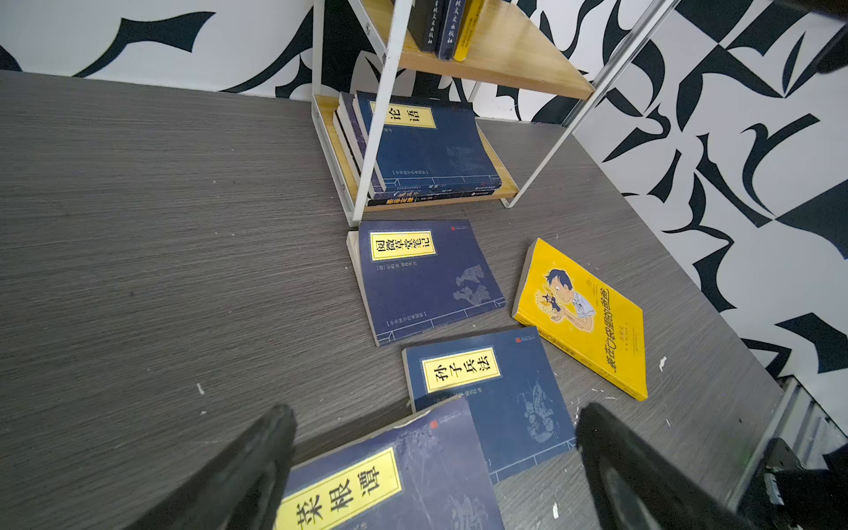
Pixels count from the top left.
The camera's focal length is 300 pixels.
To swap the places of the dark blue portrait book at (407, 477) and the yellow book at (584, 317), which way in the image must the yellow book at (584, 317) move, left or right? left
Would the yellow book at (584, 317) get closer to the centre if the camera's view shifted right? yes
